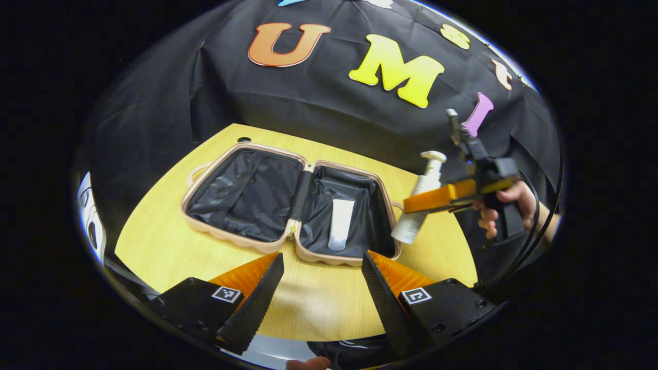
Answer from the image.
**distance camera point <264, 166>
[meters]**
0.387 m.

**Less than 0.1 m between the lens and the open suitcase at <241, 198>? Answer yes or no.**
No.

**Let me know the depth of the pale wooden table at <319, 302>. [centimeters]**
21.8 cm.

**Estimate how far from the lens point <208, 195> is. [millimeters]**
253 mm.

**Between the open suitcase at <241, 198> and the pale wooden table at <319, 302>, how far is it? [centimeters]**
26.7 cm.

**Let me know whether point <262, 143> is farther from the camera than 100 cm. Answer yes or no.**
No.

